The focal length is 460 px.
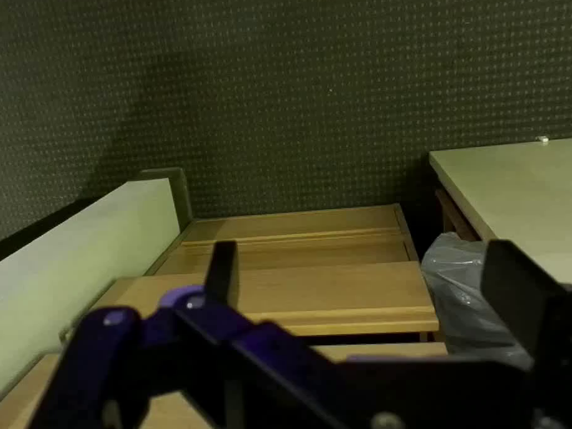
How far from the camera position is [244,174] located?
1.380 m

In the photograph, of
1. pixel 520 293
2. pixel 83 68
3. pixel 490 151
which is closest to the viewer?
pixel 520 293

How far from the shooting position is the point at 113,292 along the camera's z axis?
91.3 cm

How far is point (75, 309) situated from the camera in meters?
0.843

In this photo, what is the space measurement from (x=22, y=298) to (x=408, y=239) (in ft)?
2.687

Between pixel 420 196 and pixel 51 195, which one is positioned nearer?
pixel 420 196

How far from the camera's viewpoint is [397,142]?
1.297m

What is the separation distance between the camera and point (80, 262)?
872 millimetres

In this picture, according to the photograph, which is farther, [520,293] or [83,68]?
[83,68]

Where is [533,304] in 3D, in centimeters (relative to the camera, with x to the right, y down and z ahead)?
(7.1, 2.6, 13.2)

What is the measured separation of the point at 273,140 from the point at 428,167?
1.487 ft

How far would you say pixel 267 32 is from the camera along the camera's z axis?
1.232 meters

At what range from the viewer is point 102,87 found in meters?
1.331

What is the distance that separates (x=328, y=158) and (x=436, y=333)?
29.88 inches

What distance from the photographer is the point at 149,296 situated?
863 millimetres

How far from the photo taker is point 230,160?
1.367 meters

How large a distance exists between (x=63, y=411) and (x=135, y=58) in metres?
1.360

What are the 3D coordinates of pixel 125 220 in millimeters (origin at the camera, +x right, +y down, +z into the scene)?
(-375, 14, 1058)

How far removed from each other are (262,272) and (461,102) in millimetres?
750

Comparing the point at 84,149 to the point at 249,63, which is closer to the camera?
the point at 249,63

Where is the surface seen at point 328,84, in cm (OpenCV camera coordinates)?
(11.7, -35.8, 126.2)

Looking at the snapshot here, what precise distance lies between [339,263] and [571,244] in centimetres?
48.3

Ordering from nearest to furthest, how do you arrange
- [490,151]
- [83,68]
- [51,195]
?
[490,151]
[83,68]
[51,195]
